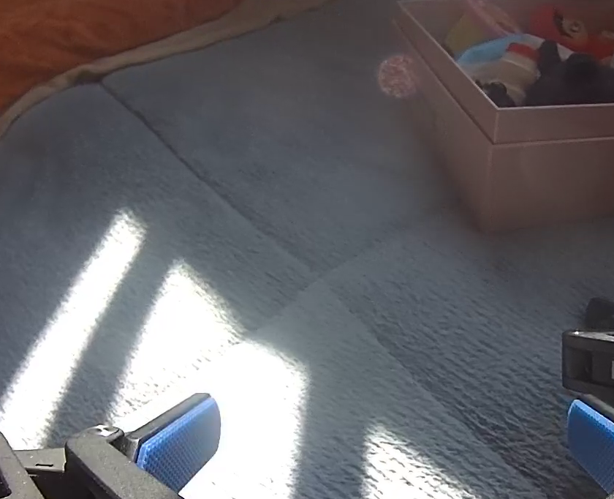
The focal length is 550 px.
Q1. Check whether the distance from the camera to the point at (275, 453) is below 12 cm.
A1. no

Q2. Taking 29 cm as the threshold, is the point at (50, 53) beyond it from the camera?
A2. yes

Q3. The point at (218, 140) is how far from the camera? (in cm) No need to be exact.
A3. 34 cm

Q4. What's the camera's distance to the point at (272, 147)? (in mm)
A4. 327 mm

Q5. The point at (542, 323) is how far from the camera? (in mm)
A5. 200 mm

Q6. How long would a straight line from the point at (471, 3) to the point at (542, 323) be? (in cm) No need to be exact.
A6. 25 cm

